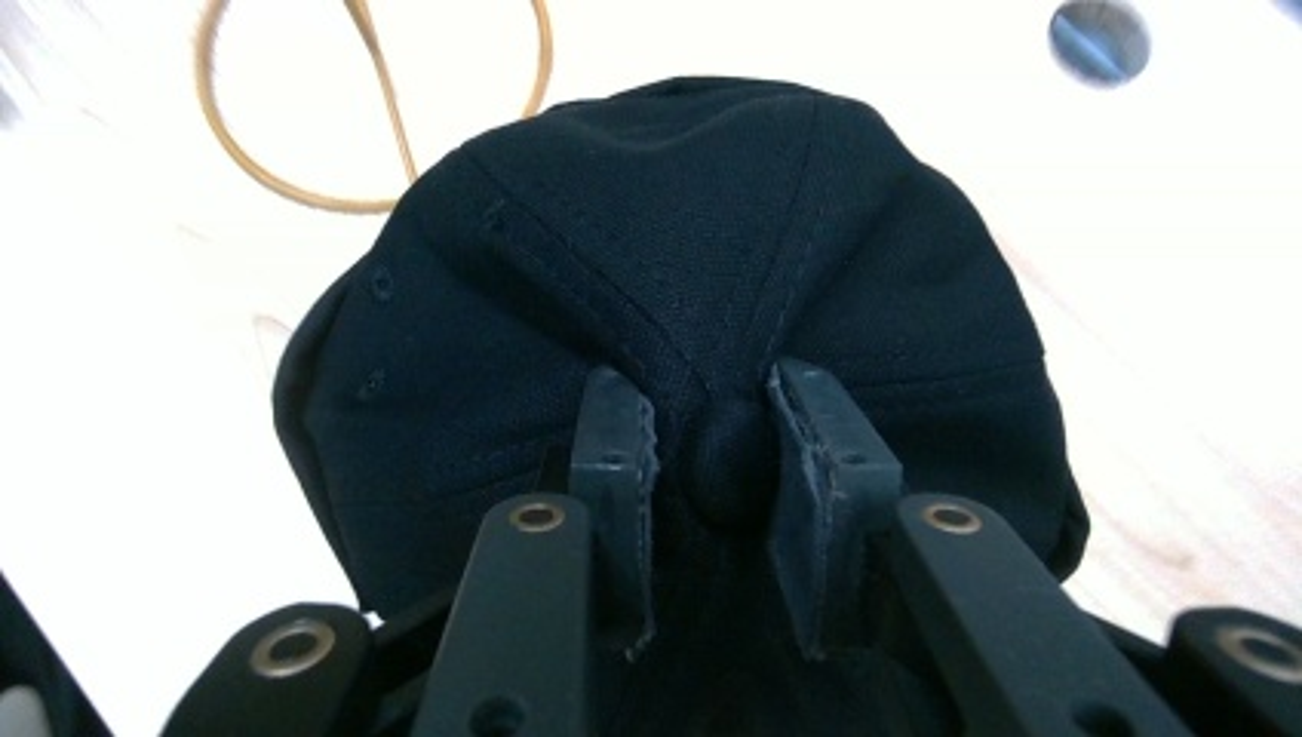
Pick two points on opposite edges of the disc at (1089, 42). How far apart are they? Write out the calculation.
True span ≈ 4.8 cm
Edges: (1051, 42), (1149, 42)
Apparent span = 1149 - 1051 = 98 px
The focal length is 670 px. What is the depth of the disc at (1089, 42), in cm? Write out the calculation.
Depth = focal length · true span / apparent span = 670 · 4.8 / 98 = 32.8 cm
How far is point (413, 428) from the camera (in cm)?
12.3
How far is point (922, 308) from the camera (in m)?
0.125
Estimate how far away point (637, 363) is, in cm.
10.2
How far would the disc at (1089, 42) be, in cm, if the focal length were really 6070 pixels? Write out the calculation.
Depth = focal length · true span / apparent span = 6070 · 4.8 / 98 = 297.3 cm
